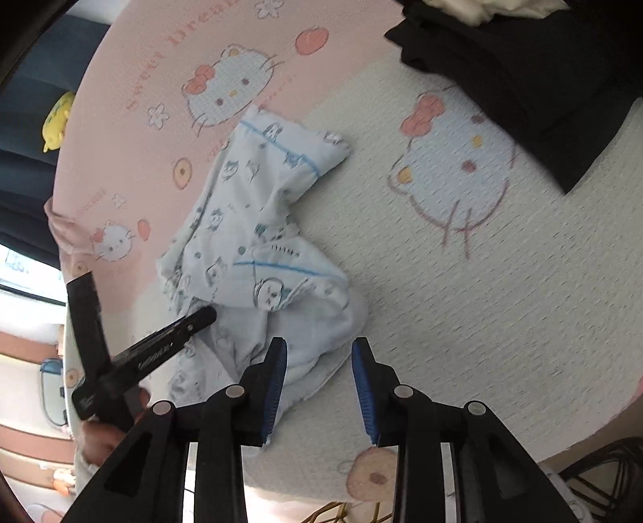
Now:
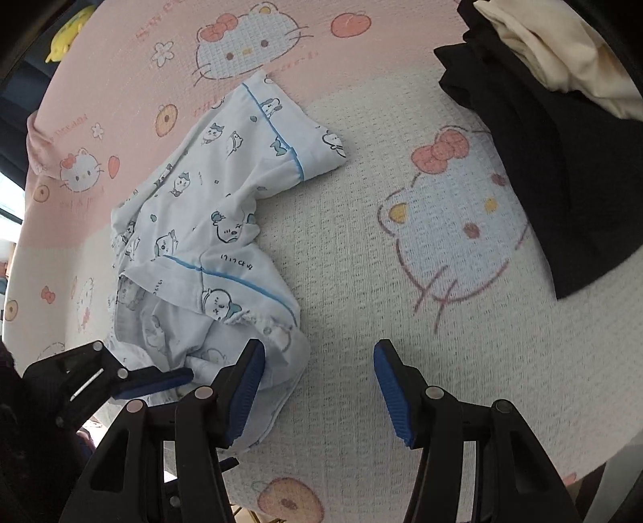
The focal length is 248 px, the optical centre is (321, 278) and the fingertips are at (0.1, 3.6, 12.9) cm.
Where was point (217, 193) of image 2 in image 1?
[251, 214]
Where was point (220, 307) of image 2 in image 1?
[272, 296]
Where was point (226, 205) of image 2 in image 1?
[264, 216]
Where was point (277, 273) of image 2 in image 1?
[322, 254]
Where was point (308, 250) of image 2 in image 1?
[341, 231]
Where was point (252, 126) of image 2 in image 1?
[262, 152]
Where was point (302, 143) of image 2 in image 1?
[309, 150]
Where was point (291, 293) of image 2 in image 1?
[338, 269]
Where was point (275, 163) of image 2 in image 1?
[291, 171]
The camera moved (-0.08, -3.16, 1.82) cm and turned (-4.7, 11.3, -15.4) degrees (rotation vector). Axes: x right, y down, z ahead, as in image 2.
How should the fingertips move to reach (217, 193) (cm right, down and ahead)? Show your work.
In image 1: (251, 214)
Lens distortion: too large to triangulate
Estimated depth ≈ 20.2 cm
Right of the camera ≈ -9.4 cm
Down from the camera ≈ -7.7 cm
Offset = (right, down, depth) - fingertips = (-9.4, -7.7, 20.2) - (0.1, 3.6, 12.9) = (-9.5, -11.3, 7.3) cm
Between the fingers? no
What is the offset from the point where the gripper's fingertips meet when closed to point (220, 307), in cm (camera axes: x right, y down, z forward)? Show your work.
In image 1: (272, 296)
Lens distortion: small
Corrected for the turn = (272, 296) rotated by (4.7, -11.3, 15.4) degrees = (219, 255)
Parallax in y = 255 - 307 = -52 px
Pixels from centre = 255 - 278 = -23 px
Depth = (focal length * move down - pixels from centre * move ahead) / parallax = (248 * (-3.16) - (-23) * 1.82) / (-52) = (-783.68 - (-41.86)) / (-52) = -741.82 / (-52) = 14.3 cm
Right of the camera ≈ -6.2 cm
Down from the camera ≈ 1.8 cm
Offset = (right, down, depth) - fingertips = (-6.2, 1.8, 14.3) - (0.1, 3.6, 12.9) = (-6.3, -1.8, 1.4) cm
Between the fingers? no
